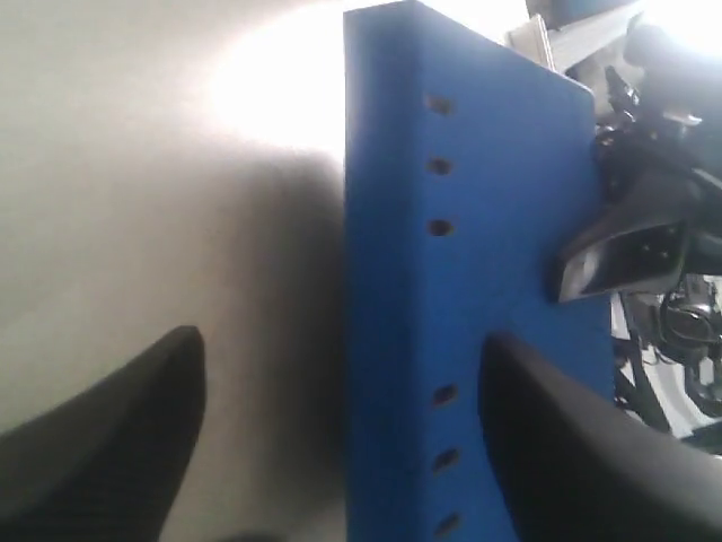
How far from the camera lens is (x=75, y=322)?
13.4 centimetres

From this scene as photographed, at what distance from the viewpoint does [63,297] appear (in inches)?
5.21

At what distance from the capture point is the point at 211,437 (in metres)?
0.164

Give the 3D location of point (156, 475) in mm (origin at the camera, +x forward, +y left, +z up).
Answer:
(95, 34, -39)

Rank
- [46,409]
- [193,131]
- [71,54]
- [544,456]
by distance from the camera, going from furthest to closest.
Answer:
[193,131] → [71,54] → [46,409] → [544,456]

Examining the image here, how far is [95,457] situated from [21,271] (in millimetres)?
71

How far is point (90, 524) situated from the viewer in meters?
0.071

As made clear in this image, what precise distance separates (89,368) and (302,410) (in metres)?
0.090

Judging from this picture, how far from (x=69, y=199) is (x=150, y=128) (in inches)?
1.52

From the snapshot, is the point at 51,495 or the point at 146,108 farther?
the point at 146,108

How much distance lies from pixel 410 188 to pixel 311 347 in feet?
0.302

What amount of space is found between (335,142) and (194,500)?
0.175 meters

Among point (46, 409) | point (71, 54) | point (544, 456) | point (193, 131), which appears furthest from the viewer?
point (193, 131)

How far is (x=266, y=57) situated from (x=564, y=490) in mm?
202

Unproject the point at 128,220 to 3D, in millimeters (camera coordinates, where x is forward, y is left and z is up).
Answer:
(153, 63, 7)

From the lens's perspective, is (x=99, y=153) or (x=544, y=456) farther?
(x=99, y=153)

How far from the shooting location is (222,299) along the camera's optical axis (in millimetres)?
180

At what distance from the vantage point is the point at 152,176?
0.164 m

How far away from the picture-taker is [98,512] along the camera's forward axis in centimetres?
7.3

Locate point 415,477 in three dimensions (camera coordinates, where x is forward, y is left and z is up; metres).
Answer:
(0.153, -0.016, -0.063)

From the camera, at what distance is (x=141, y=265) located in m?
0.154

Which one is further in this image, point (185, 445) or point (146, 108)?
point (146, 108)

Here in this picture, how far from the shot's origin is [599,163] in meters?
0.271
